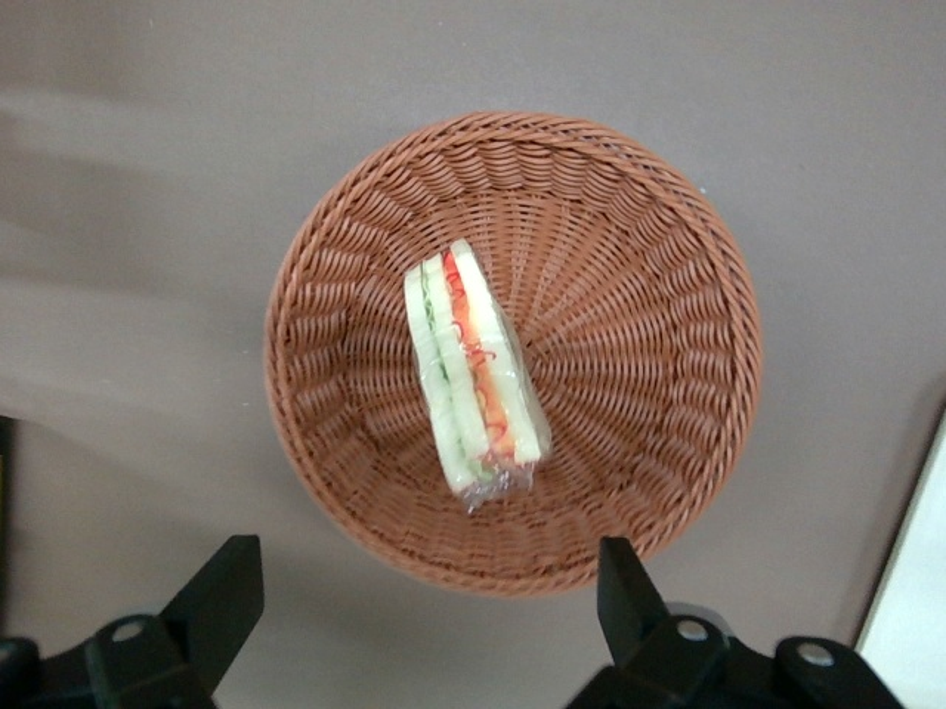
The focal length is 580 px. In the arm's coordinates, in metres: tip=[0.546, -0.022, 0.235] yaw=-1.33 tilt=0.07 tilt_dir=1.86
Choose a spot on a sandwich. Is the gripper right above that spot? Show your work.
Sandwich: at (473, 370)
Going straight down, the gripper lands at: (466, 429)
Offset right in the image ≈ 0.002 m
Offset up in the image ≈ 0.026 m
Image right, in the arm's axes = (cos(yaw), sin(yaw)) = (cos(-1.33), sin(-1.33)) = (0.238, -0.971)
Image up, in the arm's axes = (-sin(yaw), cos(yaw)) = (0.971, 0.238)
Move = offset right × image right + offset up × image up = 0.002 × (0.238, -0.971) + 0.026 × (0.971, 0.238) = (0.026, 0.004) m
New position = tip + move = (0.546, -0.022) + (0.026, 0.004) = (0.572, -0.018) m
Distance to move = √(0.026² + 0.004²) = 0.026 m
Lined up (within 0.02 m)? 0.026 ≥ 0.02, so no
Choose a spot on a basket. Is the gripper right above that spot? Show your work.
Basket: at (651, 370)
Going straight down, the gripper lands at: (466, 429)
Offset right in the image ≈ 0.113 m
Offset up in the image ≈ 0.010 m
Image right, in the arm's axes = (cos(yaw), sin(yaw)) = (cos(-1.33), sin(-1.33)) = (0.238, -0.971)
Image up, in the arm's axes = (-sin(yaw), cos(yaw)) = (0.971, 0.238)
Move = offset right × image right + offset up × image up = 0.113 × (0.238, -0.971) + 0.010 × (0.971, 0.238) = (0.037, -0.107) m
New position = tip + move = (0.546, -0.022) + (0.037, -0.107) = (0.583, -0.129) m
Distance to move = √(0.037² + (-0.107)²) = 0.113 m
Lined up (within 0.02 m)? 0.113 ≥ 0.02, so no
